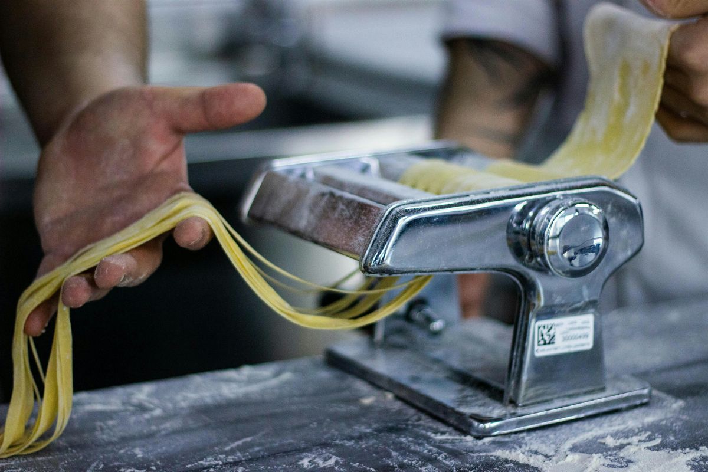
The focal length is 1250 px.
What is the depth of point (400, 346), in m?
0.71
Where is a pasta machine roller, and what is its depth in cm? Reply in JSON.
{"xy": [471, 241], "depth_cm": 58.4}
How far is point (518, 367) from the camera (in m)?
0.61
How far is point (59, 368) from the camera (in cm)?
60.7
